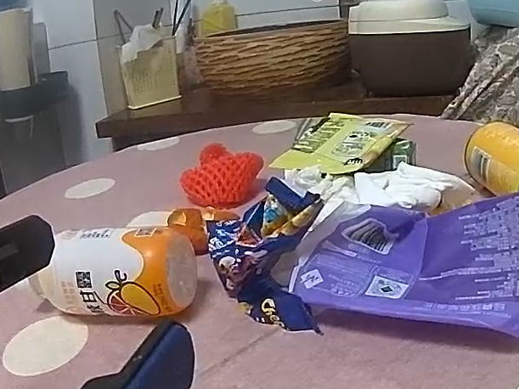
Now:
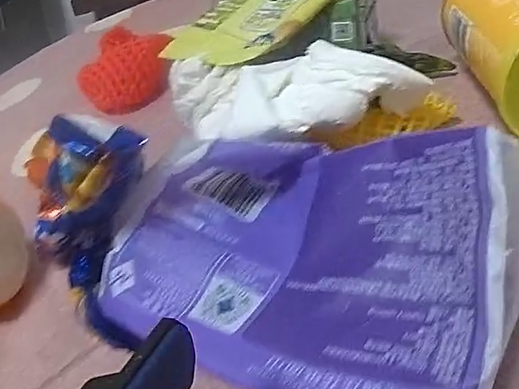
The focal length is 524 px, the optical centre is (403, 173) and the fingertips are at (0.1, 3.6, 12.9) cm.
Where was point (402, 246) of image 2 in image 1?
[487, 250]
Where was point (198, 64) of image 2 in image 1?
[316, 172]
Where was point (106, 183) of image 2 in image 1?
[310, 221]
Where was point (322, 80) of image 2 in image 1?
[412, 182]
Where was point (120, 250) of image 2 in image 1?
[304, 265]
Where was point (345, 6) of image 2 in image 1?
[401, 145]
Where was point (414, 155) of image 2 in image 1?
[489, 208]
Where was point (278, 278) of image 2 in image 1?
[412, 276]
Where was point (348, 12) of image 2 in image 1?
[403, 149]
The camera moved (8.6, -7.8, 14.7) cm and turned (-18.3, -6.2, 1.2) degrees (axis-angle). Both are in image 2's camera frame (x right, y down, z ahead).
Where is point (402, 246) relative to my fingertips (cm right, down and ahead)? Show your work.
In image 1: (487, 250)
Lens distortion: small
Without the rotation = (487, 250) rotated by (18.3, 6.2, -1.2) degrees = (547, 78)
Parallax in y = 78 - 246 = -168 px
Pixels from centre = 78 - 173 = -95 px
Depth = (focal length * move down - pixels from centre * move ahead) / parallax = (524 * (-7.8) - (-95) * 14.7) / (-168) = (-4087.2 - (-1396.5)) / (-168) = -2690.7 / (-168) = 16.0 cm
Right of the camera = (x - centre x) * depth / focal length = (402 - 403) * 16.0 / 524 = 0.0 cm
Down from the camera = (y - centre y) * depth / focal length = (246 - 173) * 16.0 / 524 = 2.2 cm
Offset = (right, down, depth) - fingertips = (0.0, 2.2, 16.0) - (0.1, 3.6, 12.9) = (-0.1, -1.4, 3.1) cm
Between the fingers? no
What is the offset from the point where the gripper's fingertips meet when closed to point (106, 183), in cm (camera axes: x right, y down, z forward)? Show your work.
In image 1: (310, 221)
Lens distortion: too large to triangulate
Depth ≈ 17.3 cm
Right of the camera ≈ -11.1 cm
Down from the camera ≈ 0.4 cm
Offset = (right, down, depth) - fingertips = (-11.1, 0.4, 17.3) - (0.1, 3.6, 12.9) = (-11.2, -3.2, 4.4) cm
Between the fingers? no
